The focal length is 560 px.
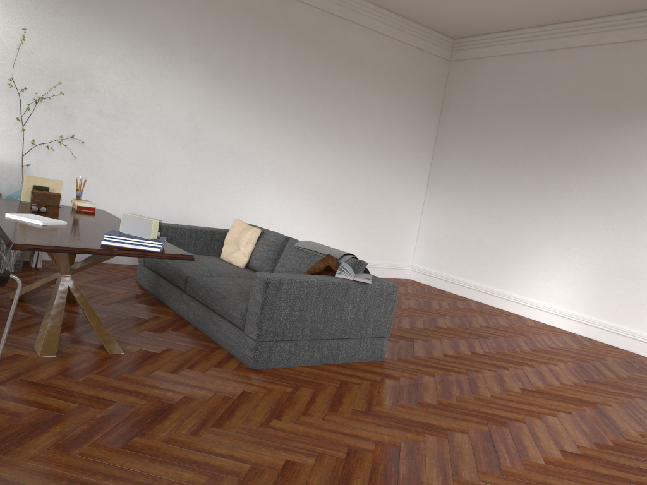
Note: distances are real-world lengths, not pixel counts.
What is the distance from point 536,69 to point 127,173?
568 cm

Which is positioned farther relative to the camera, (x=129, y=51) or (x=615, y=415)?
(x=129, y=51)

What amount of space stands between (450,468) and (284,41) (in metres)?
6.08

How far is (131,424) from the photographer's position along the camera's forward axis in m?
2.76

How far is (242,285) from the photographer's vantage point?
4633 mm

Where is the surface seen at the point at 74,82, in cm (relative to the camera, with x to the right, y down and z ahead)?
(-269, -186, 605)

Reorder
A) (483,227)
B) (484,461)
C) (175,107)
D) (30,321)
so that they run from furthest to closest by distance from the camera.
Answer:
(483,227)
(175,107)
(30,321)
(484,461)

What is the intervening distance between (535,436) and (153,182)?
510cm

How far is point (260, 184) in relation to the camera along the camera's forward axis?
24.9 ft

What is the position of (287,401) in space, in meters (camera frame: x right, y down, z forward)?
(-0.22, 0.89, 3.38)

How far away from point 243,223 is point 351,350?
2.11 meters

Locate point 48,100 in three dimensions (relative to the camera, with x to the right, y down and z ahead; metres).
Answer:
(-2.92, -1.63, 5.94)

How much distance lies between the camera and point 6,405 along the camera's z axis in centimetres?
275

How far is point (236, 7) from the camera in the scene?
6.92 metres

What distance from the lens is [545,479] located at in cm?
292

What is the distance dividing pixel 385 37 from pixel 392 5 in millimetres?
469

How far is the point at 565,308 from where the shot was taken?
728 cm

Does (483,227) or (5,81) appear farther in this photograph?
(483,227)

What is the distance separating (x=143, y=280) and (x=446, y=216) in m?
5.11

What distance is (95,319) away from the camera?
12.7 feet

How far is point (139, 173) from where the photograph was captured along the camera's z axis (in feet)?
21.8

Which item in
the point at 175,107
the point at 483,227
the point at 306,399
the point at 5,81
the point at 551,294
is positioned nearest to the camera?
the point at 306,399

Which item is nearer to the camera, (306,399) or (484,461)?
(484,461)
